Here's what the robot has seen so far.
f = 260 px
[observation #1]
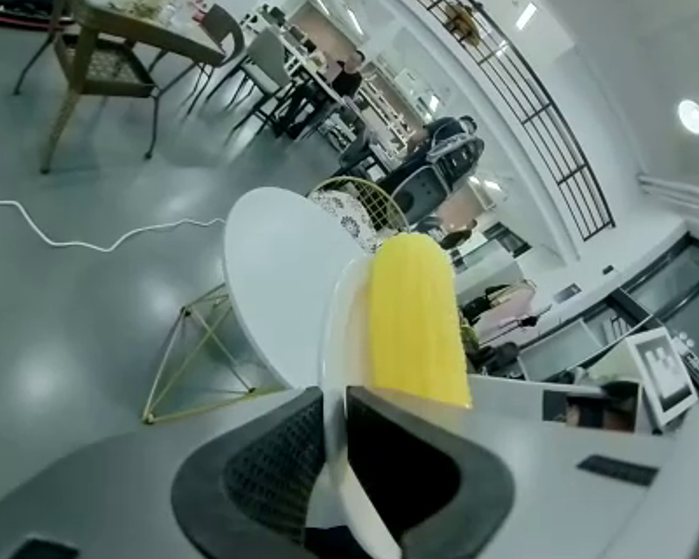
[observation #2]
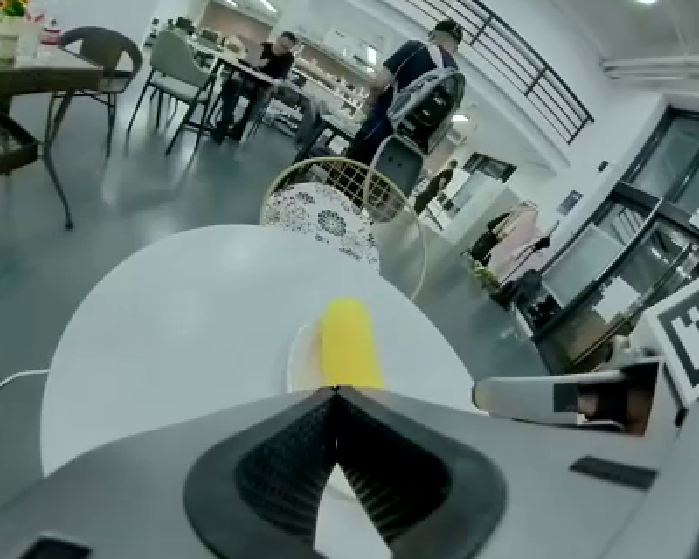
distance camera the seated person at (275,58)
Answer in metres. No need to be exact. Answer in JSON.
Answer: {"answer_m": 2.2}
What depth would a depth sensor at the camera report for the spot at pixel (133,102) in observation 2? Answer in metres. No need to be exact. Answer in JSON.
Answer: {"answer_m": 1.8}
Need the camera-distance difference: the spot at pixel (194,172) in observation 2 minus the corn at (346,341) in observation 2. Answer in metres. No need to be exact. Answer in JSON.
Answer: {"answer_m": 1.4}
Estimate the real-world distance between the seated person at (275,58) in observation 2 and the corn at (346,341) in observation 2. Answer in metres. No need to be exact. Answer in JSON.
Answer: {"answer_m": 3.2}
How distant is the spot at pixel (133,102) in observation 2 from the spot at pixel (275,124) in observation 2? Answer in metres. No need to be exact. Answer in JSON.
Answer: {"answer_m": 2.2}
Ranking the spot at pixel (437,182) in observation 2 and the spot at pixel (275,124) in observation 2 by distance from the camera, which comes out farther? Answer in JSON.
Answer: {"answer": "spot at pixel (437,182) in observation 2"}
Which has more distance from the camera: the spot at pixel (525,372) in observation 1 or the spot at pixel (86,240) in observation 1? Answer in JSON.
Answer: {"answer": "spot at pixel (525,372) in observation 1"}
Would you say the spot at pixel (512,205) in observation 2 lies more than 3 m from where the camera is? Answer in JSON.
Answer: {"answer": true}
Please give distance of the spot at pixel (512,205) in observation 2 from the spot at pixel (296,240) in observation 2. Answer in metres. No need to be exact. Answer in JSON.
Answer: {"answer_m": 5.3}
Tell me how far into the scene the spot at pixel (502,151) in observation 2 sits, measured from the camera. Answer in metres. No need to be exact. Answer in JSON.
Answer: {"answer_m": 4.7}
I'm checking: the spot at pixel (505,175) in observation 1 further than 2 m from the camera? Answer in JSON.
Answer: {"answer": true}
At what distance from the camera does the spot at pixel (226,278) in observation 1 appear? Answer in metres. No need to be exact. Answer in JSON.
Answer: {"answer_m": 0.3}
